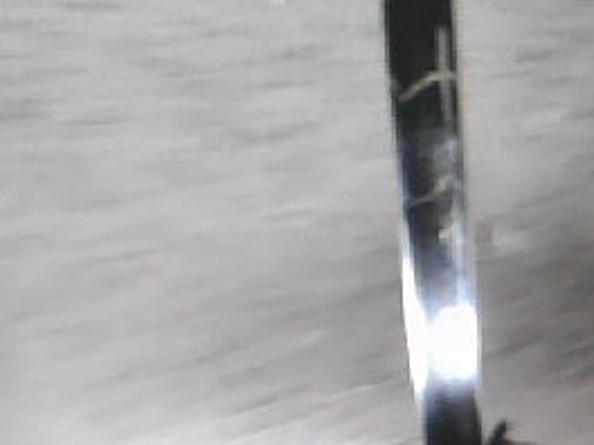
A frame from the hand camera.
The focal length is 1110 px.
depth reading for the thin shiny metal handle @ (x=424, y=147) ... 11.4 cm
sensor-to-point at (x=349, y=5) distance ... 19.4 cm
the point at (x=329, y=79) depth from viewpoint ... 19.5 cm
